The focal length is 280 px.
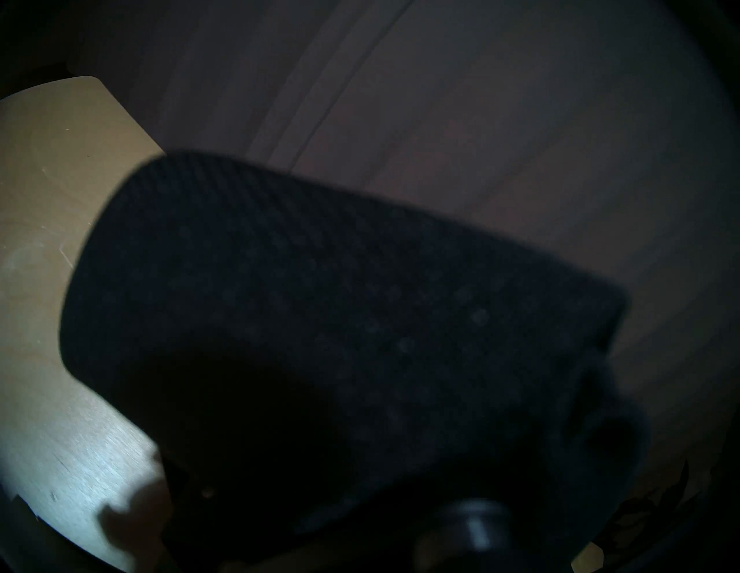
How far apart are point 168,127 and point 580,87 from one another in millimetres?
1244

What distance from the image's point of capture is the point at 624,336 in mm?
673

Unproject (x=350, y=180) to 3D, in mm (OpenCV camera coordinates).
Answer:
(-42, -296, 785)

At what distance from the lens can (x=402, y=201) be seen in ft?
2.515

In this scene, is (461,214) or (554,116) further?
(461,214)

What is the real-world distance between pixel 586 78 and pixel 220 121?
1003 millimetres

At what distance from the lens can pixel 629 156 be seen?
1.684 ft

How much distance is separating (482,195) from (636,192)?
0.371 m

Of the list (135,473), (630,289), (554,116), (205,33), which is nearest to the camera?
(135,473)

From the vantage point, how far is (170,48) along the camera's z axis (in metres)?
0.731

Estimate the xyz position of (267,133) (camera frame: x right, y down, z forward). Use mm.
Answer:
(-289, -447, 791)

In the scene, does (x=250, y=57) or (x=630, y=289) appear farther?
(x=250, y=57)

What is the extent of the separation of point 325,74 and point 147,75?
29.10 inches

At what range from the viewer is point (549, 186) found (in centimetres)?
61.8

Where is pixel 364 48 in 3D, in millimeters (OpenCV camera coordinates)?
(-2, -572, 610)

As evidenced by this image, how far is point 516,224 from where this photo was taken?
27.00 inches

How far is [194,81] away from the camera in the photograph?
772 mm

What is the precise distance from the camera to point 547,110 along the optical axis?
0.550m

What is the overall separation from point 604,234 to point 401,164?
1.754ft

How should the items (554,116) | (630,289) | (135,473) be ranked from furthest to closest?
(630,289) → (554,116) → (135,473)

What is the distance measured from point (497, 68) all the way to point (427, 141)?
22.7 cm

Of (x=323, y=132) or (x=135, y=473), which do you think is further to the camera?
(x=323, y=132)

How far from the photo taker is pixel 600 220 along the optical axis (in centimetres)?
59.8
